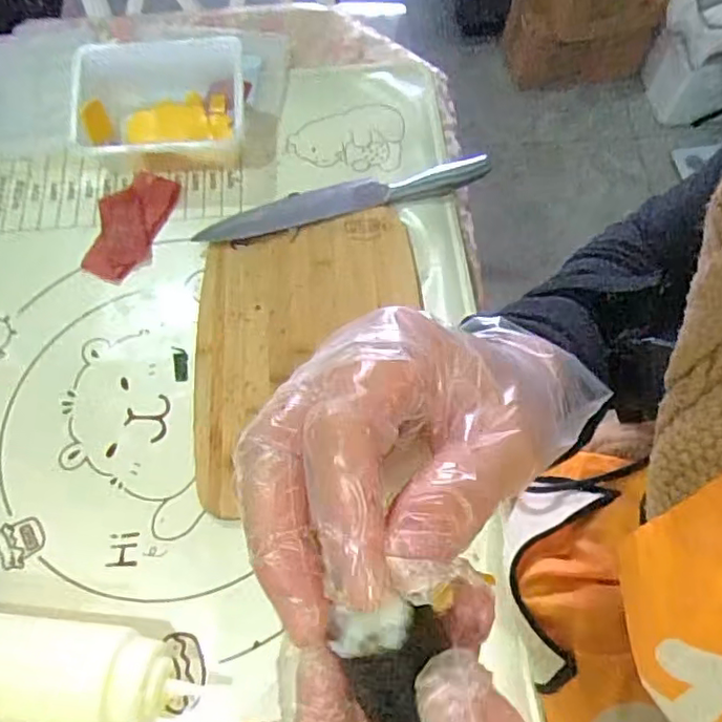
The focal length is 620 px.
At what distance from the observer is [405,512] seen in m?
0.15

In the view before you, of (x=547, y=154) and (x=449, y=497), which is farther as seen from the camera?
(x=547, y=154)

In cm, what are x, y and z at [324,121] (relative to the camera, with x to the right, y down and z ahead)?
(-3.7, -24.7, 64.4)

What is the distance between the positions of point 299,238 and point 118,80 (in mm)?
257

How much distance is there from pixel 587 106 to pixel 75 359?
1575mm

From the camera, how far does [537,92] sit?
1.71 m

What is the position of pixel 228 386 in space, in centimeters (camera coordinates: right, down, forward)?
(-11.1, 2.2, 52.3)

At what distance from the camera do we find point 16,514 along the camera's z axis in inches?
19.39

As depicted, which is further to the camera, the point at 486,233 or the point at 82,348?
the point at 486,233

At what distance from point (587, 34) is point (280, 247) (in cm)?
148.6

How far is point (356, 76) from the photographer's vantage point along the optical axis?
2.202 ft

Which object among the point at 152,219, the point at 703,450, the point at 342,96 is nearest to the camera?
the point at 703,450

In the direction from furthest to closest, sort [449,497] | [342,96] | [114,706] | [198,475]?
[342,96]
[198,475]
[114,706]
[449,497]

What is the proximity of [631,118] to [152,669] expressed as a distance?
5.414ft

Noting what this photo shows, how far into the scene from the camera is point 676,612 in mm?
215

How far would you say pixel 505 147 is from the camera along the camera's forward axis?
5.458 feet

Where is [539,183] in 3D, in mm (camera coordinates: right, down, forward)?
(473, -470, 1648)

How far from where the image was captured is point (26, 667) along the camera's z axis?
407 mm

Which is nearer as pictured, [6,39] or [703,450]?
[703,450]

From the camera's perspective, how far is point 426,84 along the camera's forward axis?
669 mm

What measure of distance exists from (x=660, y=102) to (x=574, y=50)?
12.25 inches

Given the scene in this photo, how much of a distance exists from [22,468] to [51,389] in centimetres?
6.9

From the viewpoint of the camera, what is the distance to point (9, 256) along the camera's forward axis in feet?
1.92
